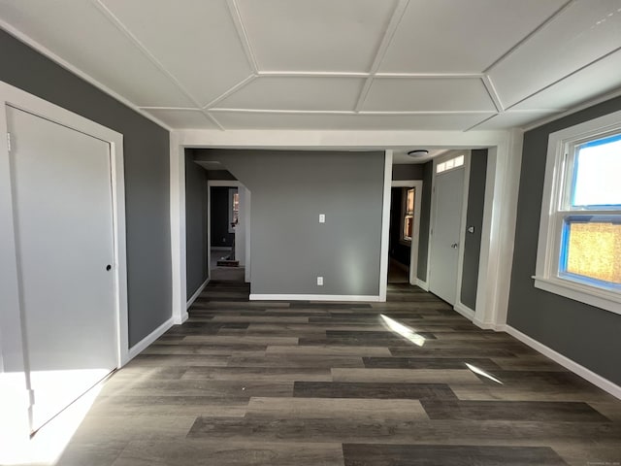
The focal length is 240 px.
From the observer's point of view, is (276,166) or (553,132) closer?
(553,132)

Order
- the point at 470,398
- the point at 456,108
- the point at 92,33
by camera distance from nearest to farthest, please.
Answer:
1. the point at 92,33
2. the point at 470,398
3. the point at 456,108

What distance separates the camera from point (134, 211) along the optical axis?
2.24 metres

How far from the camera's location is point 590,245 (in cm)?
208

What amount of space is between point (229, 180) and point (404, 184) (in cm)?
342

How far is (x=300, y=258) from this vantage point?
3689 mm

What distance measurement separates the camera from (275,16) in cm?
119

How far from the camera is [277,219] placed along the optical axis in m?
3.62

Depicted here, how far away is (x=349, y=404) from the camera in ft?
5.63

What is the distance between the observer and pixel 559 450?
1.40 m

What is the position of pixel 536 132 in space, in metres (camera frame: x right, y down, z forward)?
(2.40, -1.07, 2.52)

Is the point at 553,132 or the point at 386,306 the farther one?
the point at 386,306

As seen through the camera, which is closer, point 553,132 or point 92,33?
point 92,33

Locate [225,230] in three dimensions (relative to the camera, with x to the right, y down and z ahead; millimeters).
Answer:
(-3210, -92, 8945)

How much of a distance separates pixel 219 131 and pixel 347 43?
6.38 ft

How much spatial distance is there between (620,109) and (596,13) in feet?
4.07

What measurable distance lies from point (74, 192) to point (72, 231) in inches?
10.6

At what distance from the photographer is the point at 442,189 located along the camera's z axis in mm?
3963

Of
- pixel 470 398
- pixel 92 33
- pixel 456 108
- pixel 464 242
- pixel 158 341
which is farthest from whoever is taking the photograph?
pixel 464 242

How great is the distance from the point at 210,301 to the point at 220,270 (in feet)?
6.87

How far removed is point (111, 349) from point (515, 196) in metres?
4.38

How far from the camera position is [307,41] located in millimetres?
1348

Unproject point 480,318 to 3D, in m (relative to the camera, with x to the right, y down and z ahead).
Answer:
(2.13, 1.07, 2.96)
